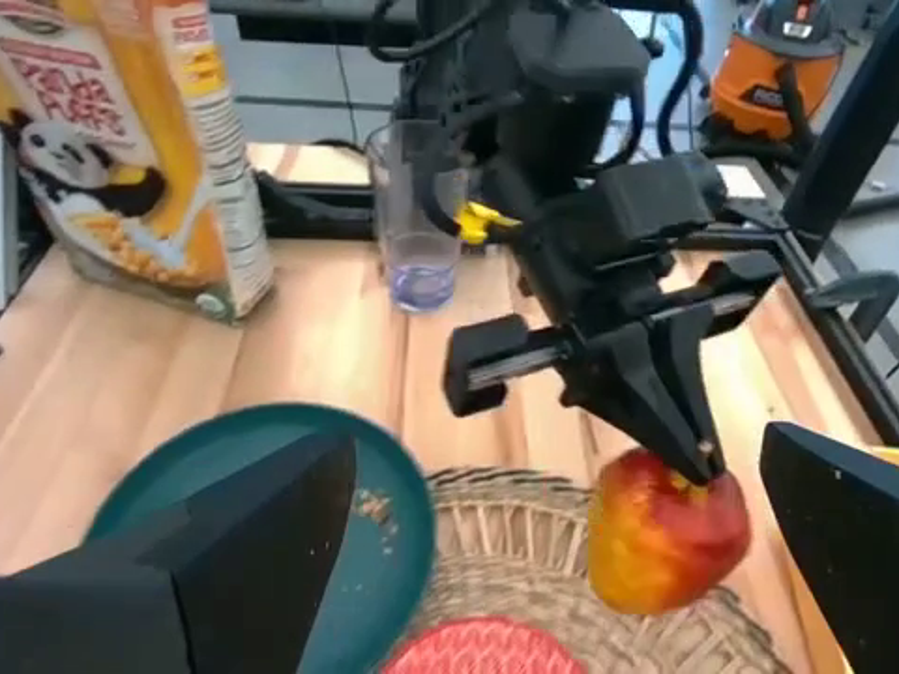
Operator: what correction lines the end effector up with the fruit at (665, 530)? horizontal and vertical
Robot: Needs 0.057 m to the right and 0.115 m down to point at the fruit at (665, 530).
Operator: Forward distance along the gripper's axis, fingertips to the fruit at (665, 530)?
Robot: 0.122 m from the fingertips.
